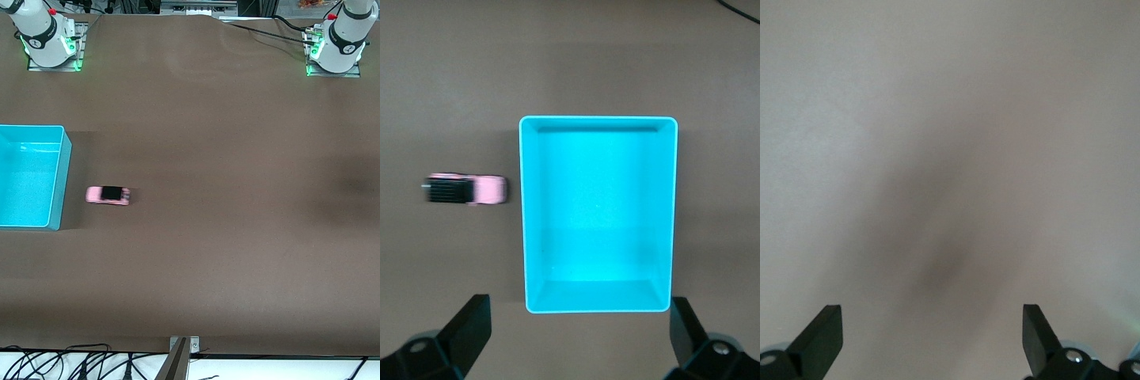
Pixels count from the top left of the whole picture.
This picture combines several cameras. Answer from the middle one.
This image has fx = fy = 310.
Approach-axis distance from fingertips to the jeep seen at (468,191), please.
Roughly 366 millimetres.
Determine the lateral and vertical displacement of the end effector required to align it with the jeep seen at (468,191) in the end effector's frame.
Needs 218 millimetres to the left and 18 millimetres up to point at the jeep seen at (468,191).
